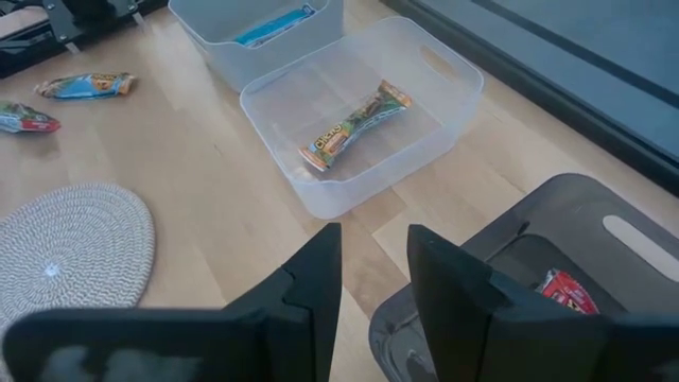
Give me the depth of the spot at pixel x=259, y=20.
509 millimeters

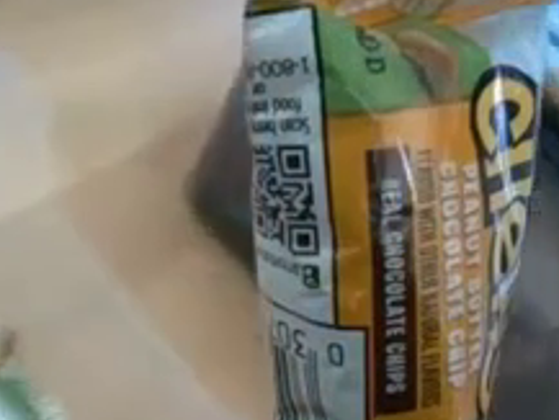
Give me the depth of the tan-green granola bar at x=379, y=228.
77 millimeters

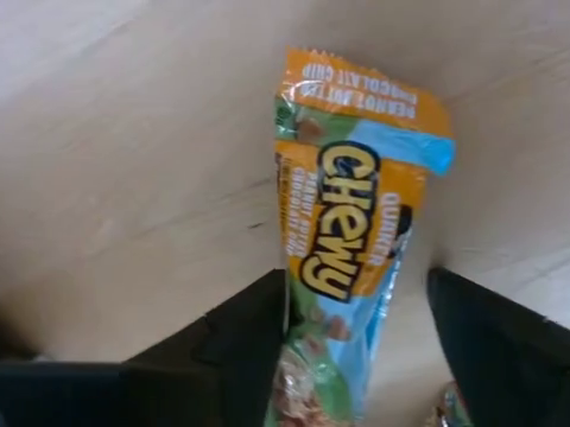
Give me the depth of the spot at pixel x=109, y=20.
83 millimeters

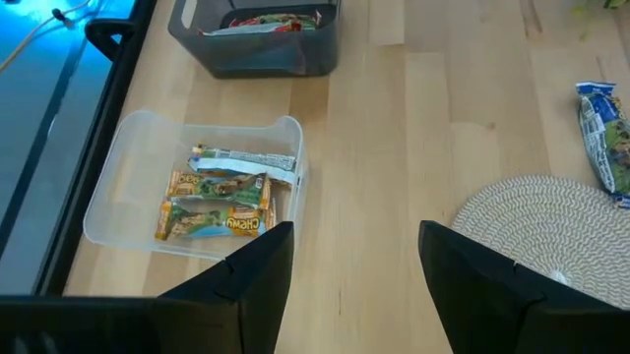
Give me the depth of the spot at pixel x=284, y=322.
307 millimeters

